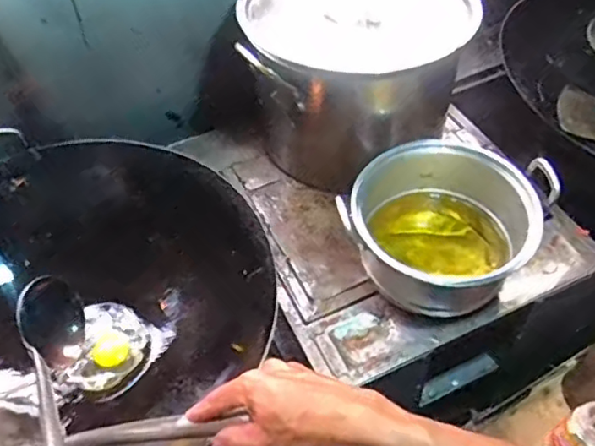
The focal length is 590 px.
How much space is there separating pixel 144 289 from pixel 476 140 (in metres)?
0.562

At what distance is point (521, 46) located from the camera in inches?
42.82

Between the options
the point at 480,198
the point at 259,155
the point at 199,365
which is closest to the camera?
the point at 199,365

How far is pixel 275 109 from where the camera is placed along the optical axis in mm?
865

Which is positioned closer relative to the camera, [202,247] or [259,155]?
[202,247]

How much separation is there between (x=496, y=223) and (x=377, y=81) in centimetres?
24.8

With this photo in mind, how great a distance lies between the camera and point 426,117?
36.19 inches

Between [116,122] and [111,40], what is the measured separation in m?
0.131

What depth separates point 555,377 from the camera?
0.748 metres

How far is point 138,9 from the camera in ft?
2.815

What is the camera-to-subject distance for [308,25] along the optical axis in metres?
0.794

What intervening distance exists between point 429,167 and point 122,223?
426mm

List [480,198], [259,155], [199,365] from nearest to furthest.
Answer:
1. [199,365]
2. [480,198]
3. [259,155]

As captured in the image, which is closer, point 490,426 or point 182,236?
point 490,426

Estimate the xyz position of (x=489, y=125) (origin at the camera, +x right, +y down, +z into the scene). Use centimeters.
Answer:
(33.8, -17.1, 104.4)

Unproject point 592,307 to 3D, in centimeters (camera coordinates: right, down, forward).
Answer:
(45.0, 13.0, 90.9)

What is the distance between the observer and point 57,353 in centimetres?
68.7

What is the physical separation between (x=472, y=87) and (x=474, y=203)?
28.5 centimetres

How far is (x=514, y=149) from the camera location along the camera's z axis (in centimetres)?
105.8

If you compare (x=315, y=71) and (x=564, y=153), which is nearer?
(x=315, y=71)

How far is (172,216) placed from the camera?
80.6 cm

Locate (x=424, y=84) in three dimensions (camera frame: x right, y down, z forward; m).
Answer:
(0.184, -0.201, 0.861)

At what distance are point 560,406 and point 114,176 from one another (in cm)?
65.1
